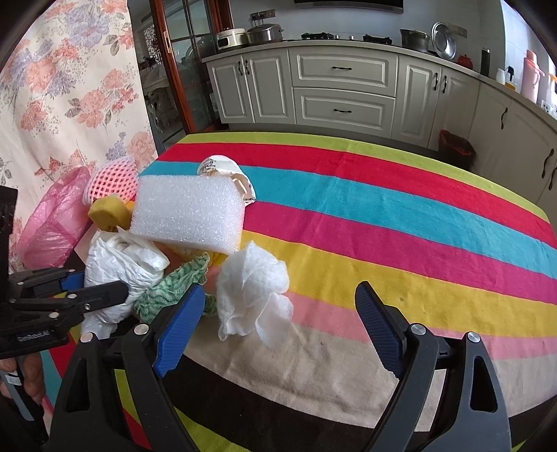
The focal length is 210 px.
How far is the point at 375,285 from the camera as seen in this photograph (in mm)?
157

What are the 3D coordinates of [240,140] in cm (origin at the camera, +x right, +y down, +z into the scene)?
(-7.0, -16.0, 35.6)

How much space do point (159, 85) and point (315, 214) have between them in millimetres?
3054

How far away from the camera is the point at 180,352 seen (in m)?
0.075

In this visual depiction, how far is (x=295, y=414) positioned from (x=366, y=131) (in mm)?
1627

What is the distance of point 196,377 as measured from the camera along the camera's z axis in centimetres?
12.3

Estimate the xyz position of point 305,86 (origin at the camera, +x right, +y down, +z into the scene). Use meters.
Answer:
(0.185, -1.030, 1.282)

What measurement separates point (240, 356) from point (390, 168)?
0.279m

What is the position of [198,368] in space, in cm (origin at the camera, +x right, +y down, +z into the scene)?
(-6.1, 10.4, 12.8)

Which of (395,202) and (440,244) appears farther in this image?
(395,202)

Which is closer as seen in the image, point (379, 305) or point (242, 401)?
point (379, 305)

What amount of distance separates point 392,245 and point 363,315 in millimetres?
105

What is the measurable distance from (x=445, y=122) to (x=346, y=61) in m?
0.779

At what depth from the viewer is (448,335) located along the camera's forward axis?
114 mm

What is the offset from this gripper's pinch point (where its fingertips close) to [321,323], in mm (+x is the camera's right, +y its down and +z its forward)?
(30, 32, 15)

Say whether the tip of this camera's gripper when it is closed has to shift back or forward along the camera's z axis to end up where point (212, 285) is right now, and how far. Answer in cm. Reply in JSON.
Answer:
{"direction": "forward", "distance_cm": 4.6}

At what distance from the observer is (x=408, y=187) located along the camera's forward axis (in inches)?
8.98

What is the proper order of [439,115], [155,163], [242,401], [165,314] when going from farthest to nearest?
[439,115]
[155,163]
[242,401]
[165,314]

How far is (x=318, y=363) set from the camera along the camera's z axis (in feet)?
0.409

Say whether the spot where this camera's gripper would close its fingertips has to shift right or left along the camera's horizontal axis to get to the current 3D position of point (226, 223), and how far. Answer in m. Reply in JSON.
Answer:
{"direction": "left", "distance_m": 0.038}

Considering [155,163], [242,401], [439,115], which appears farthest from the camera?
[439,115]

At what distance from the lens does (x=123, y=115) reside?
43.8 cm

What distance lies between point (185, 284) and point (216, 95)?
1986 mm

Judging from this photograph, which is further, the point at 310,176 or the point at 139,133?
the point at 139,133

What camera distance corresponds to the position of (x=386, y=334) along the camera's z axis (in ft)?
0.239

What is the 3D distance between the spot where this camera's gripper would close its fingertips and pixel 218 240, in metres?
0.051

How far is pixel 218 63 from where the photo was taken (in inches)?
52.20
